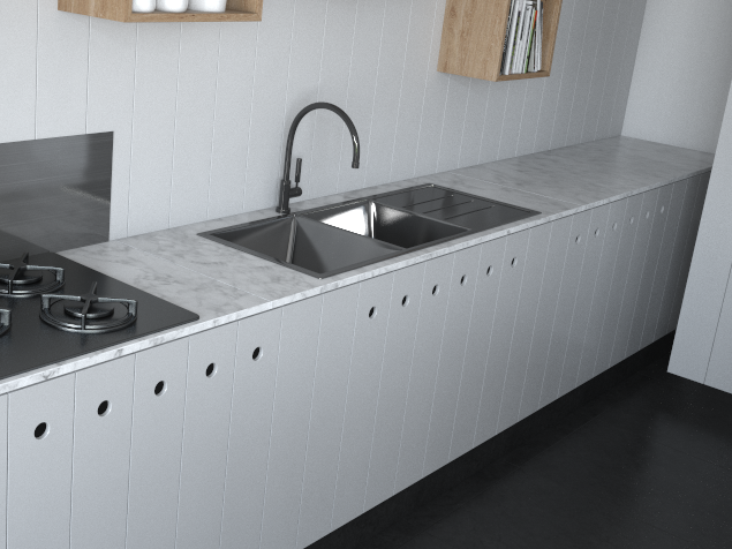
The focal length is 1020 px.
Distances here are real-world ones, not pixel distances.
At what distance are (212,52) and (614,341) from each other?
2.27 meters

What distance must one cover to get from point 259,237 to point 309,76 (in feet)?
1.79

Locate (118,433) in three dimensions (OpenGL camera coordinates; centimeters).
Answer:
(-51, -33, -208)

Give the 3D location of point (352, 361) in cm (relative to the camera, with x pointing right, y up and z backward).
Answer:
(-4, -23, -273)

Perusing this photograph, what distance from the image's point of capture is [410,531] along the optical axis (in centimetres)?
317

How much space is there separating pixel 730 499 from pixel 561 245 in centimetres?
104

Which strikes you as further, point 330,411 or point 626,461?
point 626,461

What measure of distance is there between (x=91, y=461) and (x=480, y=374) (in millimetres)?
1621

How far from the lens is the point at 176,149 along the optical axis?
2.78 metres

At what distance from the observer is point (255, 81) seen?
116 inches

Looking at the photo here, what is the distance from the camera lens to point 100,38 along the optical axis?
2.46m

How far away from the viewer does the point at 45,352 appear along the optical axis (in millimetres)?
1941

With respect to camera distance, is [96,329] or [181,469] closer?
[96,329]

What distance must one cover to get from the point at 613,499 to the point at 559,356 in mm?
575

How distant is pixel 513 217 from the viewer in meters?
3.38

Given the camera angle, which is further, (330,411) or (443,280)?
(443,280)

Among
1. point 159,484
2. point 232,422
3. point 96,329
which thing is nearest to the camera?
point 96,329

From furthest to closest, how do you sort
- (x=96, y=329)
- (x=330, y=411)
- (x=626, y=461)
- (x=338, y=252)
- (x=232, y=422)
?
(x=626, y=461), (x=338, y=252), (x=330, y=411), (x=232, y=422), (x=96, y=329)

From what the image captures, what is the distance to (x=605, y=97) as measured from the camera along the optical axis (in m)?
4.95

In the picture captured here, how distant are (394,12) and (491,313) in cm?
105

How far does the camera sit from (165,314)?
7.23 ft

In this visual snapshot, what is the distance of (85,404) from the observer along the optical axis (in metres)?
1.98

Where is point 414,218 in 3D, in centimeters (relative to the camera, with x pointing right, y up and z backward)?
(15, 18, -332)
